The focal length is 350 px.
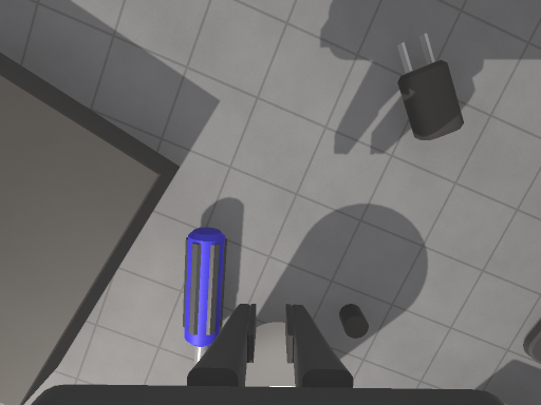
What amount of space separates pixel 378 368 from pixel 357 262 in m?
0.080

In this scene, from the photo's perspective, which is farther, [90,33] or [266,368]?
[90,33]

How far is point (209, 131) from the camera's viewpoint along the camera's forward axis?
21.0 centimetres

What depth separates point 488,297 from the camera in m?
0.232

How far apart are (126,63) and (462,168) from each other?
0.210 metres

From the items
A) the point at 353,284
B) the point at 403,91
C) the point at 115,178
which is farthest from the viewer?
the point at 353,284

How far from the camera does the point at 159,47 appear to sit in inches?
7.91

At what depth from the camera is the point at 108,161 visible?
173 millimetres

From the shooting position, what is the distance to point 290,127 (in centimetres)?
21.0

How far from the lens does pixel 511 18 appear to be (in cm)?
19.9

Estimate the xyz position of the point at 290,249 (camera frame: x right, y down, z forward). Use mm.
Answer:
(13, 30, 225)

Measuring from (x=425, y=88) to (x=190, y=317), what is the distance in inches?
7.25

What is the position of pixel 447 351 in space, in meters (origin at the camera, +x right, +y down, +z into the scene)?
(0.121, 0.102, 0.240)

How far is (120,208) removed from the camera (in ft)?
0.582

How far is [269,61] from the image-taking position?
20.3 cm

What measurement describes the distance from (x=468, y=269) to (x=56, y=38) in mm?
287

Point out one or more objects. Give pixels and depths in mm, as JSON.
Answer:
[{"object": "screwdriver", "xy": [204, 287], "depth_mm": 205}, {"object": "cap", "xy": [353, 321], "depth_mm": 217}, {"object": "charger", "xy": [429, 95], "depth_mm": 185}]
